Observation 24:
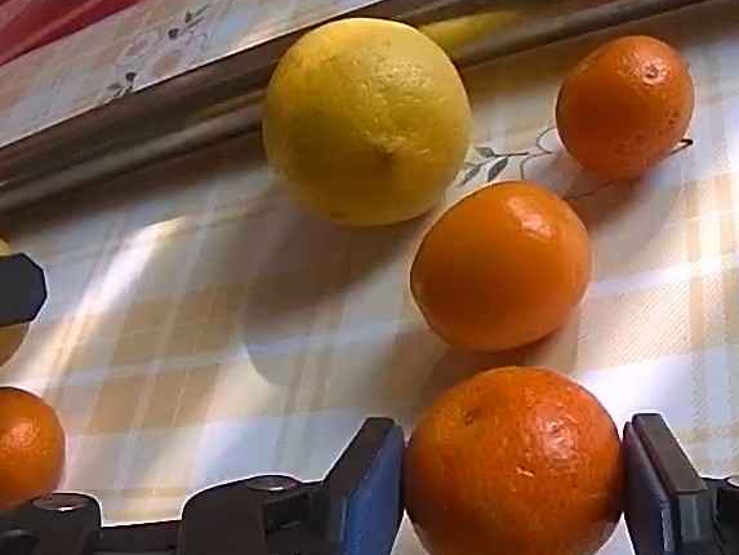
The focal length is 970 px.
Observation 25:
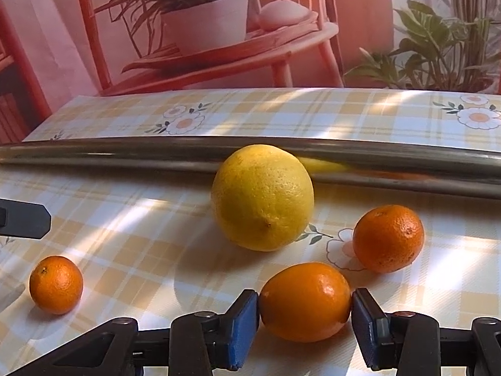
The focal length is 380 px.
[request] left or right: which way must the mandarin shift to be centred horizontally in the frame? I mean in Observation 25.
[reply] right
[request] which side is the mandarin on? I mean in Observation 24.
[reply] right
